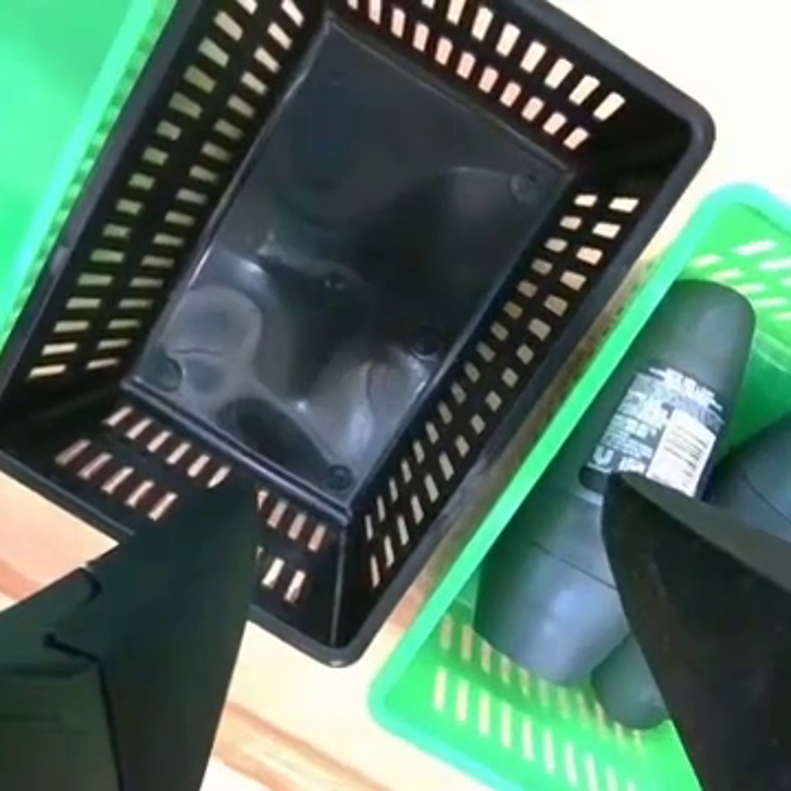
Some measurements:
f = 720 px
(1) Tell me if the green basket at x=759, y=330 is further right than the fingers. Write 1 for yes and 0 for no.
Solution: 1
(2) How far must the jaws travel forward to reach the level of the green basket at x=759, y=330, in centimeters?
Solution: 10.2 centimeters.
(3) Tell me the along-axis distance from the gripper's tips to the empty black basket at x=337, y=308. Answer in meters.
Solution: 0.113 meters.
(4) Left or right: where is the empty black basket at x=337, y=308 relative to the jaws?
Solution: Left.
